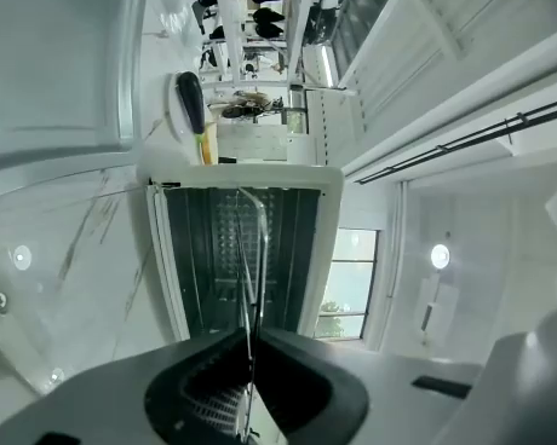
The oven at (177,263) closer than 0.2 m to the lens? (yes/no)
No
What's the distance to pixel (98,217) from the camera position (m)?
0.13 m
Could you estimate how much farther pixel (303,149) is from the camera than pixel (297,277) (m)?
4.20 m
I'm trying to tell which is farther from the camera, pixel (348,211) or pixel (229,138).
Pixel (348,211)
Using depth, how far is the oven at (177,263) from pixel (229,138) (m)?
4.33 m
